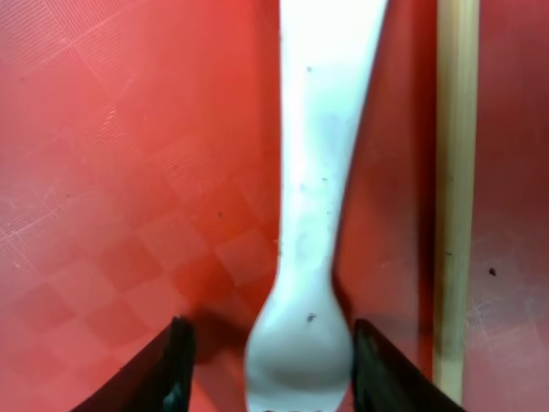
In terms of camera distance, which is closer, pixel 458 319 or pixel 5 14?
pixel 5 14

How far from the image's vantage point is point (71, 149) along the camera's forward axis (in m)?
0.080

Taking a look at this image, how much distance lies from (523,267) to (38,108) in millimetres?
122

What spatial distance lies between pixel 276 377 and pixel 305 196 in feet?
0.141

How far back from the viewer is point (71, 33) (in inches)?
2.85

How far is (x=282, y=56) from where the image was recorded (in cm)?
7.4

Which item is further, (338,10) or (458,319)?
(458,319)

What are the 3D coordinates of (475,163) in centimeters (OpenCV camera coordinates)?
(4.6, -1.0, 8.8)

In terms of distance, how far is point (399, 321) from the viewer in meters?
0.104

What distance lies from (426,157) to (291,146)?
3.3 centimetres

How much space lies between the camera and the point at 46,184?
0.083m

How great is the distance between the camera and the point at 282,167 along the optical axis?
0.080 metres

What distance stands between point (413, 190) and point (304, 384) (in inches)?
2.04

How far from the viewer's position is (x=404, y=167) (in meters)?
0.087

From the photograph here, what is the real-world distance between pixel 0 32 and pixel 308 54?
5.8cm

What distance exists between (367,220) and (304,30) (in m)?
0.045

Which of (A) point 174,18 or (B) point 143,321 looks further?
(B) point 143,321

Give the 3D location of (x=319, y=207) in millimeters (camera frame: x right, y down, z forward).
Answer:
(9, 0, 80)

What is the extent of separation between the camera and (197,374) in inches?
4.15

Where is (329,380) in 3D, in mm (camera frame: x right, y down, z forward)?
(13, 41, 89)

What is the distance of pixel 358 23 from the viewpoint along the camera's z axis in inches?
2.75
